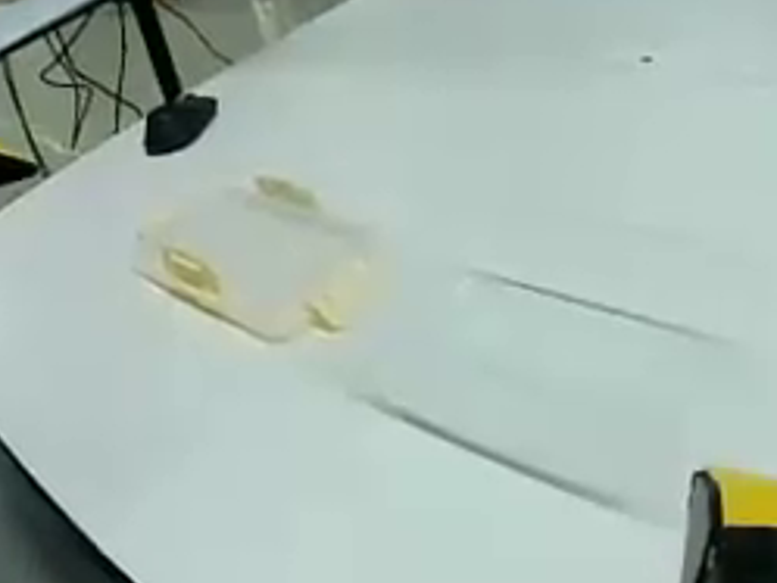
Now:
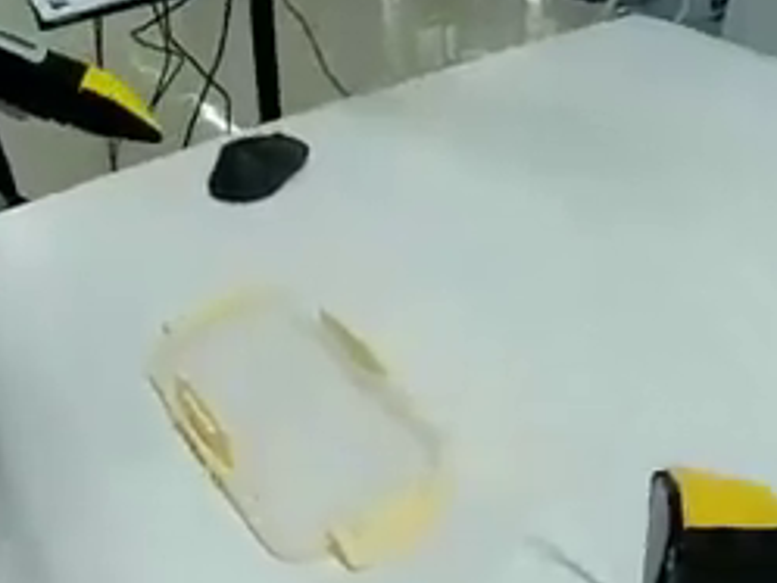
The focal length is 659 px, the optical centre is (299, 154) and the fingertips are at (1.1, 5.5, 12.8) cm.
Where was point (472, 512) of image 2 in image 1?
[415, 268]
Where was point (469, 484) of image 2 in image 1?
[406, 253]
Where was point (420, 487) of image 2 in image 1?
[367, 265]
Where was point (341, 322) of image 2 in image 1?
[274, 177]
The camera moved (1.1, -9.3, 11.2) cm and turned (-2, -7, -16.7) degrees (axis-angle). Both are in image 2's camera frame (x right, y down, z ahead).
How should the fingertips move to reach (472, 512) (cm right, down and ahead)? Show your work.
Same point in image 1: (415, 268)
Lens distortion: too large to triangulate
Depth by eye ~ 27.8 cm
Right of the camera ~ 8.4 cm
Down from the camera ~ 17.4 cm
Offset = (right, down, depth) - fingertips = (8.4, 17.4, 27.8) - (1.1, 5.5, 12.8) = (7.3, 11.9, 15.0) cm
Between the fingers? no
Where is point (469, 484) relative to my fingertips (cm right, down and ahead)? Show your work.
Same point in image 1: (406, 253)
Lens distortion: too large to triangulate
Depth by eye ~ 29.3 cm
Right of the camera ~ 8.5 cm
Down from the camera ~ 16.6 cm
Offset = (right, down, depth) - fingertips = (8.5, 16.6, 29.3) - (1.1, 5.5, 12.8) = (7.4, 11.1, 16.5) cm
Between the fingers? no
